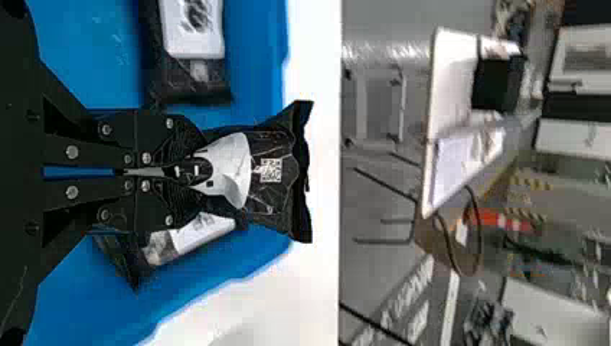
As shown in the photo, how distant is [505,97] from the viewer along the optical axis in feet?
3.702

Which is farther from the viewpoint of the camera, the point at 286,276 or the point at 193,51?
the point at 286,276

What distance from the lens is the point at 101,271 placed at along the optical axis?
265 millimetres

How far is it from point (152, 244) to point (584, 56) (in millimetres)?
10330

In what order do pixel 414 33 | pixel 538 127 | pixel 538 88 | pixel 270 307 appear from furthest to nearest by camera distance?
pixel 538 127 → pixel 414 33 → pixel 538 88 → pixel 270 307

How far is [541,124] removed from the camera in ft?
28.345

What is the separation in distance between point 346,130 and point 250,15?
1606 millimetres

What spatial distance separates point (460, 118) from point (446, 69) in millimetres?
255

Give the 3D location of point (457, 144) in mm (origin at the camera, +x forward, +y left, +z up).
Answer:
(1161, -567, 101)

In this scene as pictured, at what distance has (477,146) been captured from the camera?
140.7 cm

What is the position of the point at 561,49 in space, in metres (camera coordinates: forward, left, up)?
(7.702, -6.370, 3.051)

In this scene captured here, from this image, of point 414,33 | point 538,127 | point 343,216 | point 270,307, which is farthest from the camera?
point 538,127

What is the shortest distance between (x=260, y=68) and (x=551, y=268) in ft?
37.955

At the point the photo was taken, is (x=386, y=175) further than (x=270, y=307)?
Yes

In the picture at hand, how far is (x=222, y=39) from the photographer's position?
0.286m

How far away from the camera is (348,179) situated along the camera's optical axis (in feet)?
6.556

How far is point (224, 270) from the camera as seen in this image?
0.297 meters

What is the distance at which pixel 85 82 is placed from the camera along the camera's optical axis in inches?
9.41

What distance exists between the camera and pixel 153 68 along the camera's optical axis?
258 mm

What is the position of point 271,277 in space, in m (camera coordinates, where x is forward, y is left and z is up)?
(0.451, 0.050, -0.153)

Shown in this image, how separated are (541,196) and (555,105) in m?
3.070

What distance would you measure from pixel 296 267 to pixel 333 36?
13.92 inches

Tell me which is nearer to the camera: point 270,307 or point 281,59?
point 281,59
